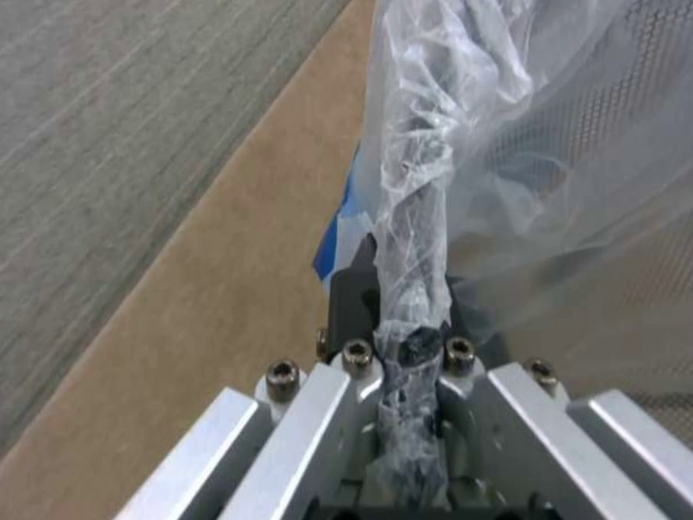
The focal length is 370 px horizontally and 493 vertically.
Query: How far back from the lens is the surface at (189, 331)?
[A] 30.7 cm [B] 20.4 cm [C] 69.5 cm [D] 46.2 cm
Result: [D]
Query: Can you tell how much farther the camera is from the surface at (110, 219) than from the surface at (200, 391)?
[A] 7.8 cm [B] 15.1 cm [C] 29.2 cm [D] 56.7 cm
Result: [A]
Query: In terms of distance to the camera, which is greater: the surface at (599, 417) or the surface at (4, 48)?
[A] the surface at (599, 417) [B] the surface at (4, 48)
Result: [B]
Query: Could you check which is nearer to the camera, the surface at (184, 114) or the surface at (611, 508)?
[A] the surface at (184, 114) [B] the surface at (611, 508)
Result: [B]
Query: Let me check the distance from the surface at (184, 114) to the surface at (4, 48).
[A] 29.9 cm [B] 19.4 cm
Result: [A]
Query: Determine the distance from the surface at (200, 391) to the surface at (110, 219).
[A] 8.2 cm [B] 23.5 cm [C] 13.9 cm
Result: [B]
Query: distance between the surface at (611, 508) and the surface at (599, 417)?
[A] 2.2 cm [B] 3.9 cm
Result: [A]
